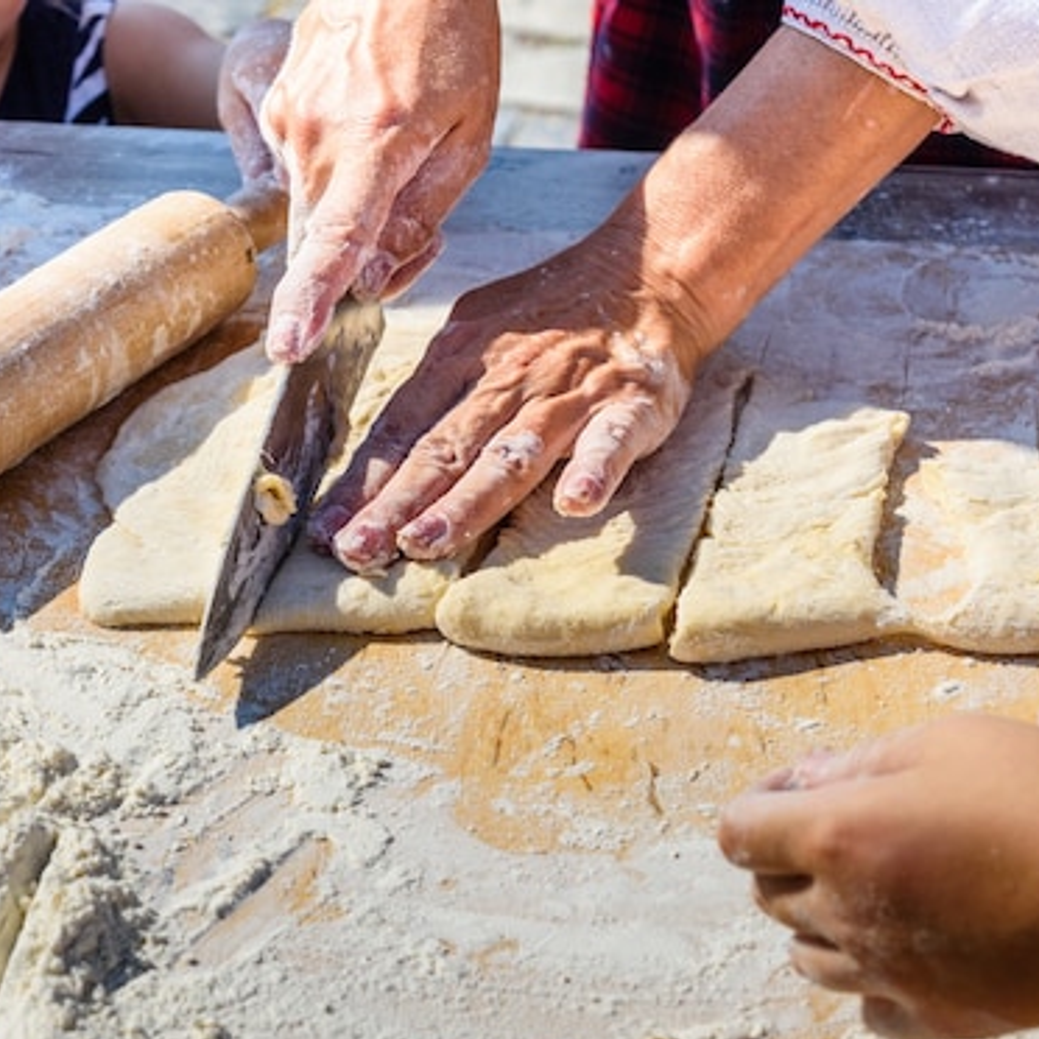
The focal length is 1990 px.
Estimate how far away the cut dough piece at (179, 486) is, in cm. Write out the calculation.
Edges: (236, 353), (141, 627)
Real size ≈ 11.5 cm
Size in pixels = sqrt((236 - 141)^2 + (627 - 353)^2) = 290 px
Depth = focal length * real size / size in pixels = 1990 * 11.5 / 290 = 78.9 cm
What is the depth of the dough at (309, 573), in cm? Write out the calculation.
Edges: (442, 304), (298, 633)
Real size ≈ 13.1 cm
Size in pixels = sqrt((442 - 298)^2 + (633 - 304)^2) = 359 px
Depth = focal length * real size / size in pixels = 1990 * 13.1 / 359 = 72.6 cm
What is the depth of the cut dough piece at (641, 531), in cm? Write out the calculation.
Edges: (457, 645), (744, 358)
Real size ≈ 14.9 cm
Size in pixels = sqrt((744 - 457)^2 + (645 - 358)^2) = 406 px
Depth = focal length * real size / size in pixels = 1990 * 14.9 / 406 = 73.0 cm
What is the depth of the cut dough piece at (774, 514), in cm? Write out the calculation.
Edges: (754, 397), (754, 658)
Real size ≈ 9.8 cm
Size in pixels = 658 - 397 = 261 px
Depth = focal length * real size / size in pixels = 1990 * 9.8 / 261 = 74.7 cm
